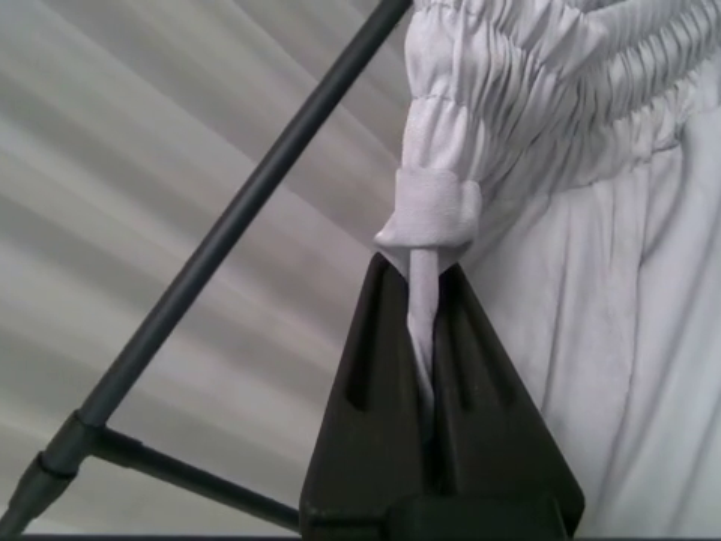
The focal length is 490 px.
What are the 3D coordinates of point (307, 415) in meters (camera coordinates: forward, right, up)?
(1.166, -0.129, -0.349)

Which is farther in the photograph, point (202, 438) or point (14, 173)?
point (202, 438)

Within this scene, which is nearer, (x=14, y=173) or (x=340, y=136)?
(x=14, y=173)

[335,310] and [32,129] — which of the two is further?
[335,310]

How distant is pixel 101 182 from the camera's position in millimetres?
902

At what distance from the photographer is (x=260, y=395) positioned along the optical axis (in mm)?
1112

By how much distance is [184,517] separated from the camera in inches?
41.93

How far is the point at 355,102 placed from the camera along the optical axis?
1062mm

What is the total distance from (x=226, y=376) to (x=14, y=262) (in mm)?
454

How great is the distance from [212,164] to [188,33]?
0.243 m

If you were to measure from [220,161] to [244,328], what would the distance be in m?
0.357

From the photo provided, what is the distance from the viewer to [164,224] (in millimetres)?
958

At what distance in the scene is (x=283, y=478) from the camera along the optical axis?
1167 millimetres

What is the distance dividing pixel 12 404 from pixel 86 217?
37.0 cm

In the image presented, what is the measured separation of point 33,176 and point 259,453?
2.420ft

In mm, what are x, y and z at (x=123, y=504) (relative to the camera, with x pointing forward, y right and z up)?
(1006, -493, -487)

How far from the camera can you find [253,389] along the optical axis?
1.100 m

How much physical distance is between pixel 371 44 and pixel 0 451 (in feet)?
3.200

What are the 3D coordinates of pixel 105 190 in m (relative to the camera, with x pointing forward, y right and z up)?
(0.907, -0.474, 0.149)

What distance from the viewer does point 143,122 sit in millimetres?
913

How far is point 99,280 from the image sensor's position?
0.927 metres
